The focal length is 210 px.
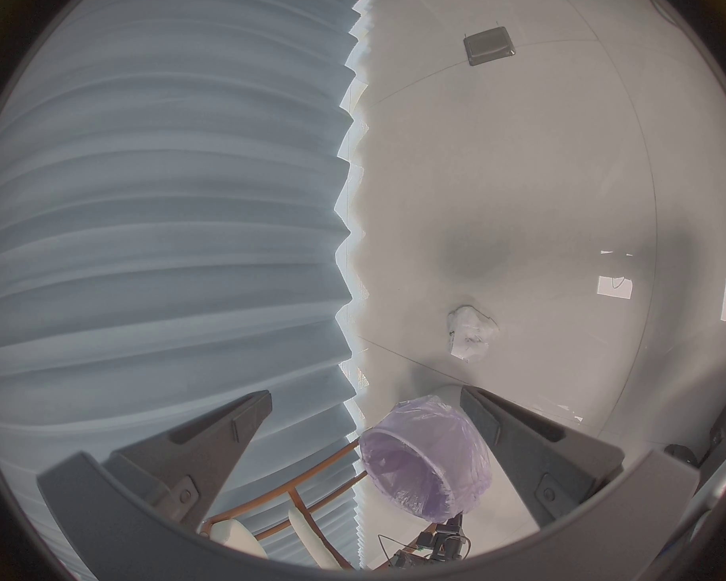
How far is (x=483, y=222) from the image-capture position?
0.352 meters

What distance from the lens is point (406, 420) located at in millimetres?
291

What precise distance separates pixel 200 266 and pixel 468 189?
0.628m

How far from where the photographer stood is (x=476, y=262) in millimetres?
377

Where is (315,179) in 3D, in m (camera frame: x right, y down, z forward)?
(-0.139, -0.324, 0.553)

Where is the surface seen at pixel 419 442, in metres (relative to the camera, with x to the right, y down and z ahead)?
(0.083, 0.228, 0.258)

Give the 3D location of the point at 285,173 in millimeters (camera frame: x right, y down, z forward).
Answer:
(-207, -309, 486)

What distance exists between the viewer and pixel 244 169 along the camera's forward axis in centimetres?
41.5

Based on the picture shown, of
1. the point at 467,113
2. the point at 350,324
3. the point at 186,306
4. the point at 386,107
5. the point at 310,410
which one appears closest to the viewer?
the point at 467,113

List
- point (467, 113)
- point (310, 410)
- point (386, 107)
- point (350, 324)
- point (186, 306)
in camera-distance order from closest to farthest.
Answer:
point (467, 113) → point (186, 306) → point (386, 107) → point (310, 410) → point (350, 324)

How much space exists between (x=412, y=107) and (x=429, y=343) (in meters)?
0.601

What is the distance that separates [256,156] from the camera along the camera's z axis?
415 millimetres

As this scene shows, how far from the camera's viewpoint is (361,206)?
603mm

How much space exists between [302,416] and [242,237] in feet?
1.851

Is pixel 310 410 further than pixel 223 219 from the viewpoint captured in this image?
Yes

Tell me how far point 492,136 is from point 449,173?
116 millimetres

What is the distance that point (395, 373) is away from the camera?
2.000ft

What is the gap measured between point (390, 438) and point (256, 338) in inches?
17.43

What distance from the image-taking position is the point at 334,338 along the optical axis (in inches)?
27.18

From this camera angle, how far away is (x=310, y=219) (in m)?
0.550

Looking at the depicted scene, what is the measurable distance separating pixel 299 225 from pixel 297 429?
72.0cm

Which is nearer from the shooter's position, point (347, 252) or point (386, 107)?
point (386, 107)
